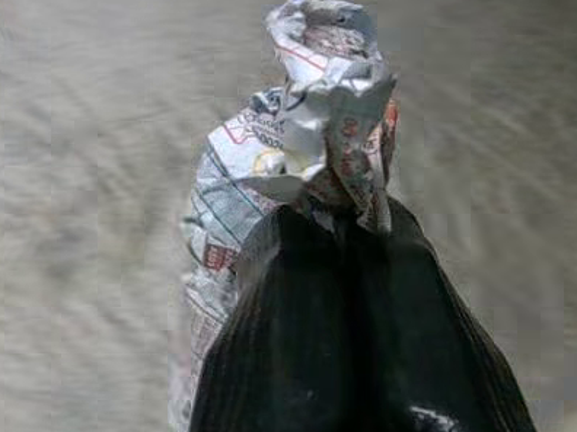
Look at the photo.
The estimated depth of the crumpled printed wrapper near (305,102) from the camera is 0.070 m.
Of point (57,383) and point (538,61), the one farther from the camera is point (538,61).
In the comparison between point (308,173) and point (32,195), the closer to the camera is point (308,173).
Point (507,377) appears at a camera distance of 0.067 m.
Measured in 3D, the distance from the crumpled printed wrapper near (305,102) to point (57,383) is 0.425 m.
